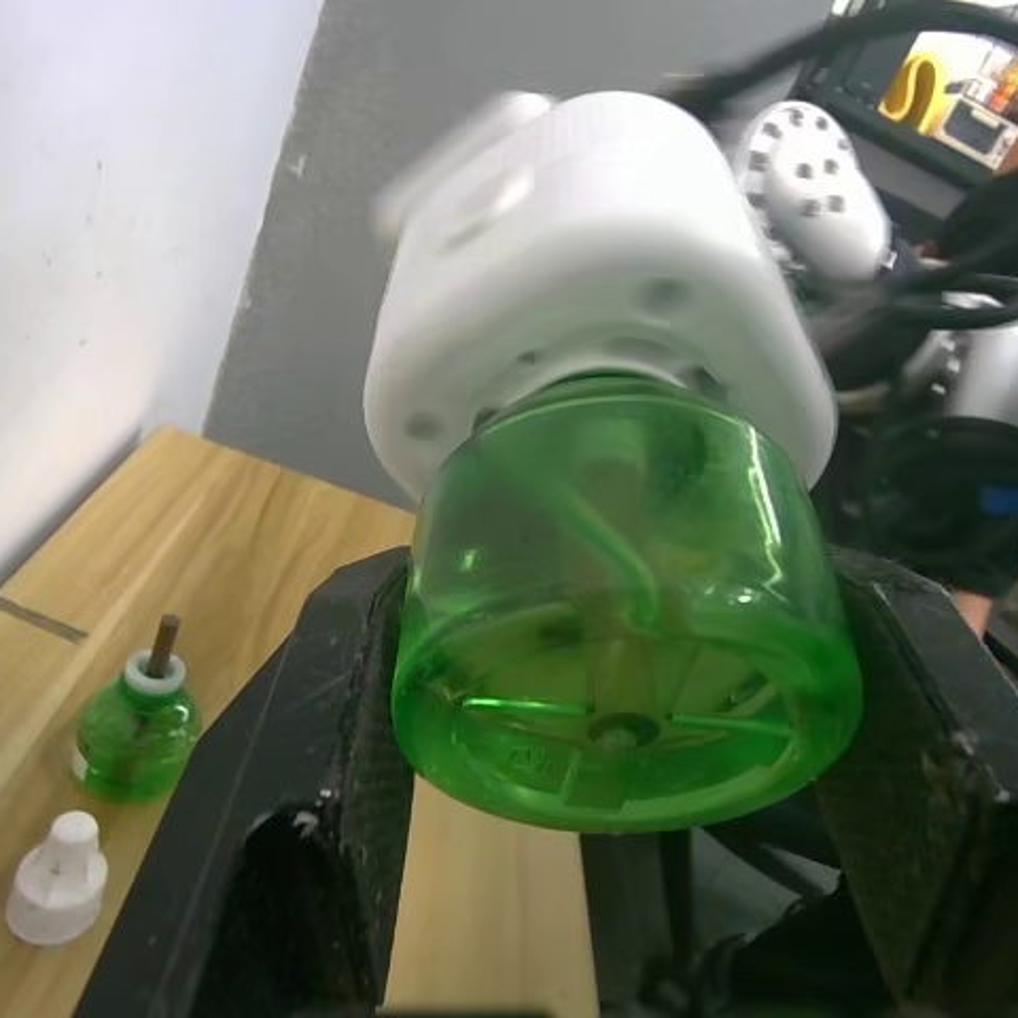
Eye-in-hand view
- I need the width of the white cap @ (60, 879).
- around 2.5 cm
